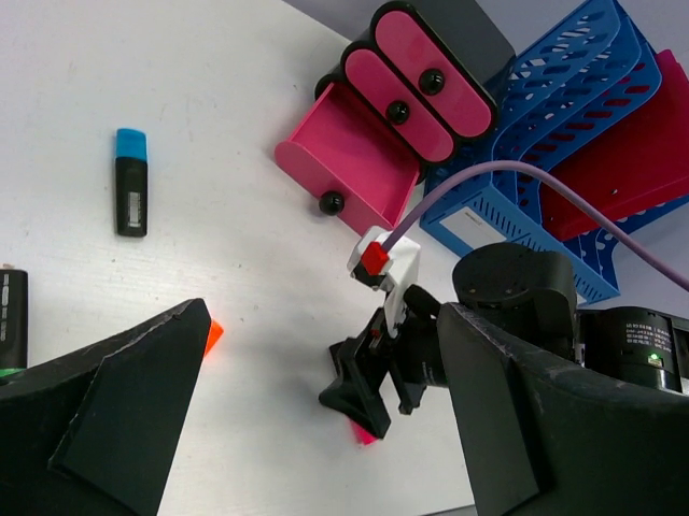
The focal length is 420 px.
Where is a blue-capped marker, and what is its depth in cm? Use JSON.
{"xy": [130, 153], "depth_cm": 38.4}
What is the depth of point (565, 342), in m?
0.264
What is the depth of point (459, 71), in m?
0.479
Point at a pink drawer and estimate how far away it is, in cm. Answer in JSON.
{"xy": [367, 72], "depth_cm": 52.1}
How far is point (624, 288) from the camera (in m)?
0.790
